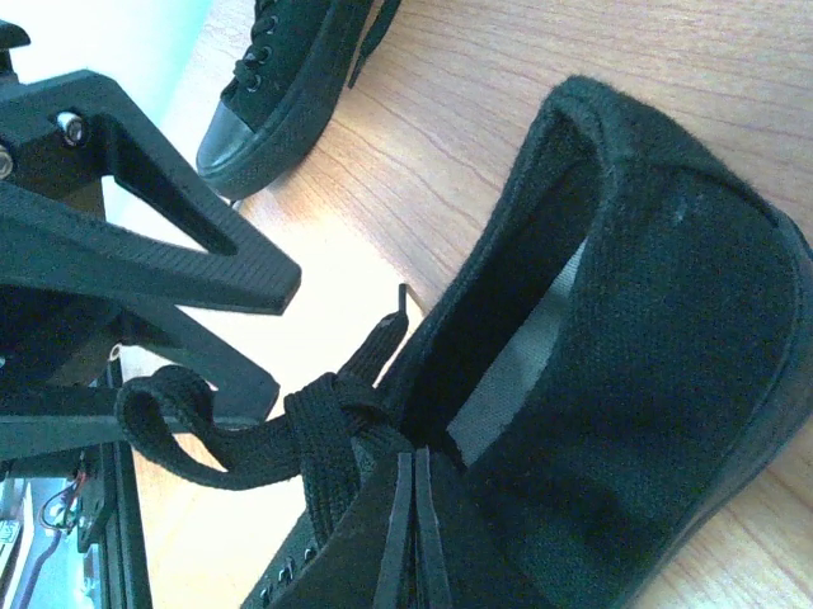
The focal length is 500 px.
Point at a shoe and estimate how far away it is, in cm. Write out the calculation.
Location: (275, 108)
Edges: (234, 74), (331, 111)
Apparent size = sqrt((331 - 234)**2 + (111 - 74)**2) = 104 px
True size ~ 5.8 cm
Depth = focal length * true size / apparent size = 500 * 5.8 / 104 = 27.9 cm
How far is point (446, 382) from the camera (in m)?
0.115
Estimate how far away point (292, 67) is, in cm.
26.7
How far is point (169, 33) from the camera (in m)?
0.588
